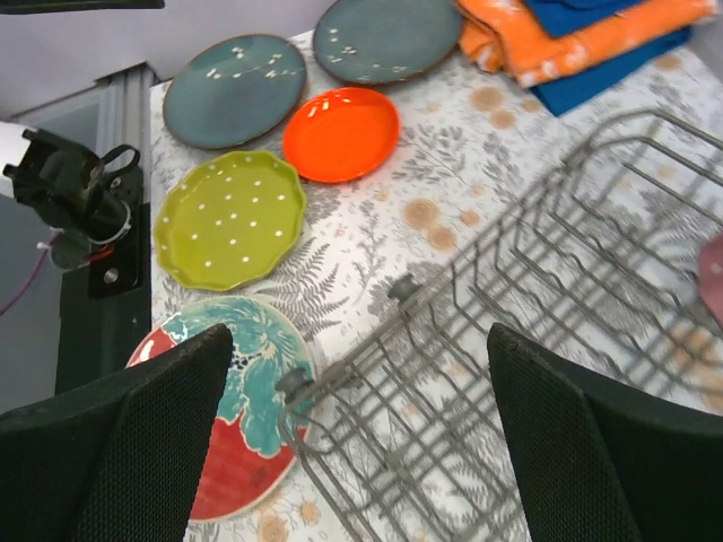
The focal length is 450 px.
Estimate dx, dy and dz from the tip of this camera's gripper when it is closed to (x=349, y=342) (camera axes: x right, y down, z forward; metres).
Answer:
(-0.011, 0.049, 0.309)

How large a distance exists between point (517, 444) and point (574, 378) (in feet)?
0.107

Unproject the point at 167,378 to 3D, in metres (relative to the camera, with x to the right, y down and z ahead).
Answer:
(-0.044, 0.023, 0.100)

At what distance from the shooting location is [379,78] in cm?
57.8

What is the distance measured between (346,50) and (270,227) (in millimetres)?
292

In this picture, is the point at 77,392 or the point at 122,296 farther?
the point at 122,296

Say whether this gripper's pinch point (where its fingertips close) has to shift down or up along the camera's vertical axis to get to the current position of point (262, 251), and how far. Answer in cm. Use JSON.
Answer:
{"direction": "up", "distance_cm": 4.8}

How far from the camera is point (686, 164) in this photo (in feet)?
1.317

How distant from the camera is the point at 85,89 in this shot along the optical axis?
0.738 metres

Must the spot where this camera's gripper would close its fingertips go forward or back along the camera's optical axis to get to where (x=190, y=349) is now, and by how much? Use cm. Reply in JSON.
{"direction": "back", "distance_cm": 3.4}

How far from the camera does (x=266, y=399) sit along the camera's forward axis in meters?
0.439

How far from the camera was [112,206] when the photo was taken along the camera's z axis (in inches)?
21.62

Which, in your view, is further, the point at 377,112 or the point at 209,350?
the point at 377,112

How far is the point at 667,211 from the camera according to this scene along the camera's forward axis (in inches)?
17.52

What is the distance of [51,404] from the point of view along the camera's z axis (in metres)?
0.081

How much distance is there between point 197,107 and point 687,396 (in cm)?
67.0

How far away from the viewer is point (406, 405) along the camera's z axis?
419mm

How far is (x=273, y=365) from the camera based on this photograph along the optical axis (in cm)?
45.0

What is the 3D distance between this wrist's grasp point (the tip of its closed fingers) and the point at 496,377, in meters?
0.046

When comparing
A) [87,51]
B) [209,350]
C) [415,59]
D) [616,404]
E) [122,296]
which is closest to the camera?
[616,404]

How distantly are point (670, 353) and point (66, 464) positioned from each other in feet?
1.493

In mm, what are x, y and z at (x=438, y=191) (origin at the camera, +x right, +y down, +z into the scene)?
(88, -97, 511)

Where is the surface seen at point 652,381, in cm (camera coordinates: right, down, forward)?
(25.3, 9.2, 38.3)

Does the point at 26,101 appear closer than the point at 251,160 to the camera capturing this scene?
No

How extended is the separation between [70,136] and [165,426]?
30.34 inches

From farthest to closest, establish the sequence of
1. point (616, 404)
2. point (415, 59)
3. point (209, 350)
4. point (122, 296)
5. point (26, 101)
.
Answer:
point (26, 101) → point (415, 59) → point (122, 296) → point (209, 350) → point (616, 404)

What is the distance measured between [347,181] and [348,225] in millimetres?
63
